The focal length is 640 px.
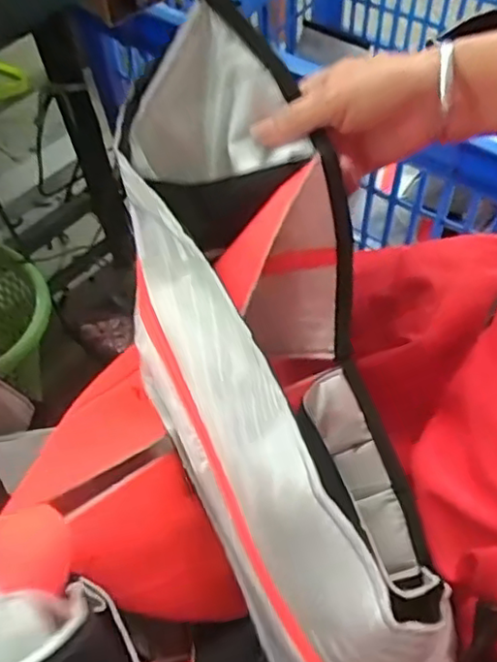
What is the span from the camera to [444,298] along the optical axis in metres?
0.470

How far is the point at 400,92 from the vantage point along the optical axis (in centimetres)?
38.6

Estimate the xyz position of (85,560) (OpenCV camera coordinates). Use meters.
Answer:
(-0.089, 0.125, 0.349)

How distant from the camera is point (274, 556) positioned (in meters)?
0.313

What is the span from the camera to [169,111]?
1.388 ft

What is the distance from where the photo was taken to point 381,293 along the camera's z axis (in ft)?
1.614

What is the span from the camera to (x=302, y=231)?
0.415 meters

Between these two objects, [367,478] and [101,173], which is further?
[101,173]

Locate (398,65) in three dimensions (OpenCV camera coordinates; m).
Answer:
(0.090, -0.159, 0.390)

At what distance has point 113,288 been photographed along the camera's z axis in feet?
4.168

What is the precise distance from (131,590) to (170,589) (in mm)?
24

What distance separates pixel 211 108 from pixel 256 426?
0.219 m

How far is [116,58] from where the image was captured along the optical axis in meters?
0.836

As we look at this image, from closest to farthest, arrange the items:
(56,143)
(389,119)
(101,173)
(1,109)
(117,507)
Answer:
(117,507) → (389,119) → (101,173) → (56,143) → (1,109)

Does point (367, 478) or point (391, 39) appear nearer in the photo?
point (367, 478)

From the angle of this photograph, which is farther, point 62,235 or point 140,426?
point 62,235

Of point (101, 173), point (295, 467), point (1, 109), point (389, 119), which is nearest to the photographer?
point (295, 467)

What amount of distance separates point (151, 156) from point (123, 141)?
0.064 feet

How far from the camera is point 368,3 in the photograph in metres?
1.179

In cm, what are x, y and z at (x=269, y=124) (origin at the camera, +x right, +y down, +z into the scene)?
(1.4, -13.0, 41.3)

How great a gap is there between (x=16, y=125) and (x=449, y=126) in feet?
4.222

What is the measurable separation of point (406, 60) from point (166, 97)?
0.151 m

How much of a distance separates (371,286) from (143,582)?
275 millimetres
